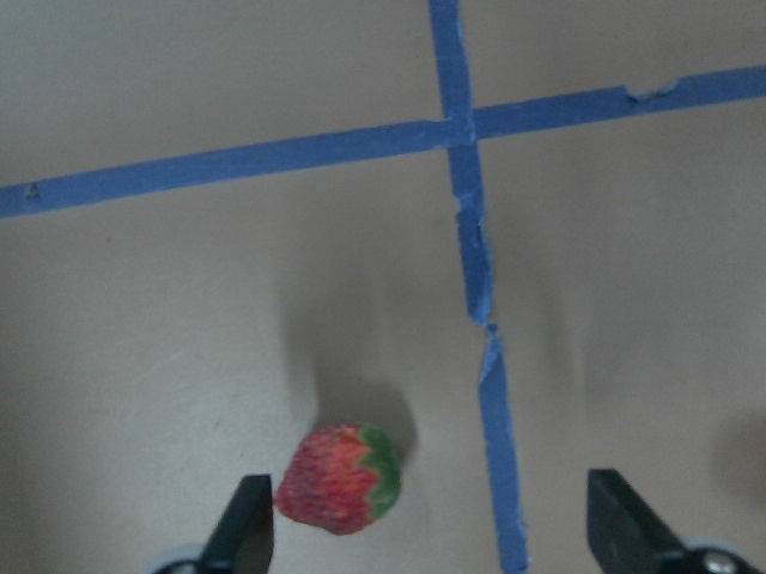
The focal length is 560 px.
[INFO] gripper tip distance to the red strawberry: 2.5 centimeters
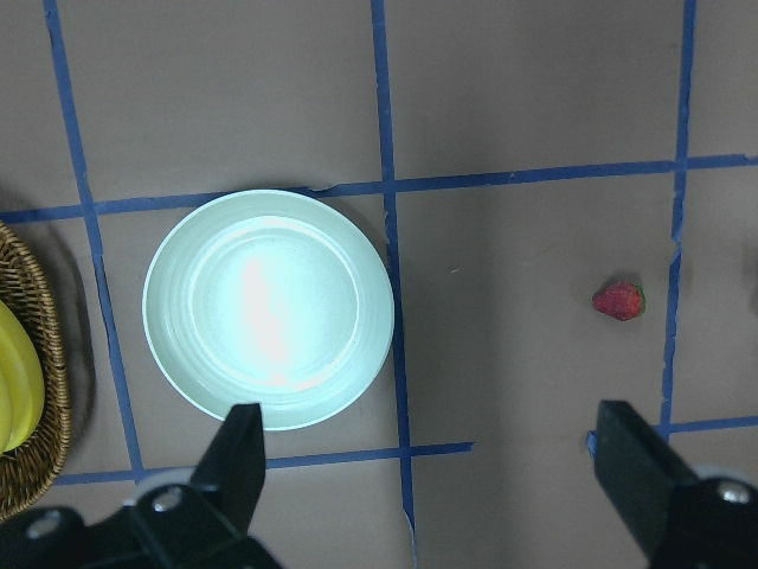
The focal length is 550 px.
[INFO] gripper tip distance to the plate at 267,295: 31.6 centimeters
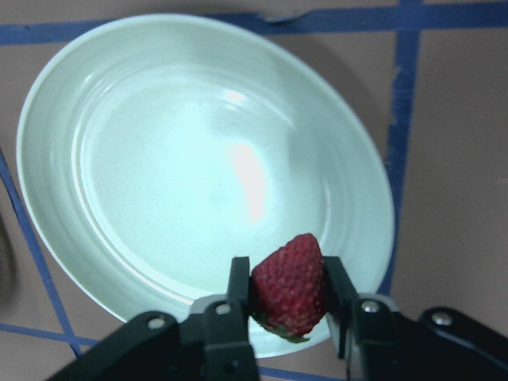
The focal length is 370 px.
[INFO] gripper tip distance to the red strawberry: 2.5 centimeters
